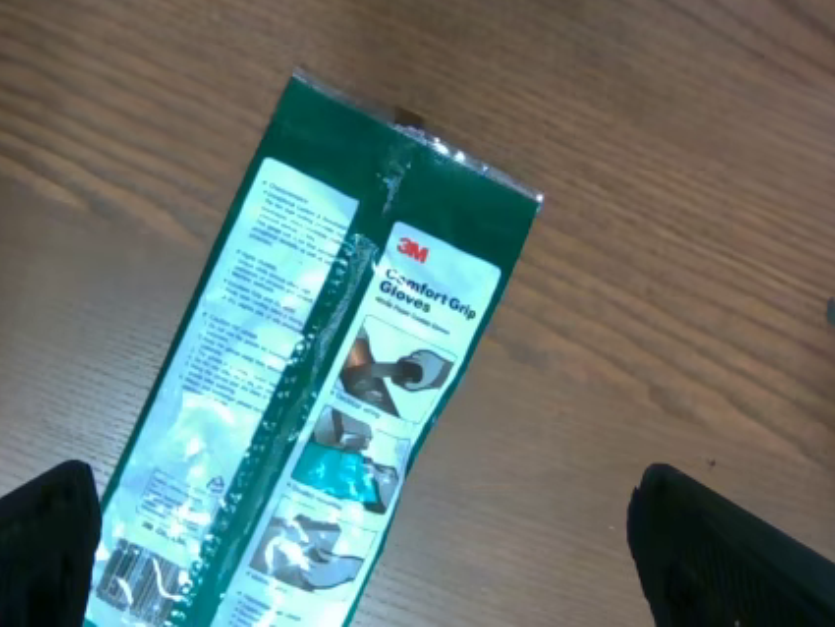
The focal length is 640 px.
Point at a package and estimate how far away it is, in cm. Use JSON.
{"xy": [370, 240], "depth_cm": 30.6}
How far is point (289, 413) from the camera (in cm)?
30.6
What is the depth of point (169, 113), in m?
0.310
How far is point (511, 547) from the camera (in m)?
0.334
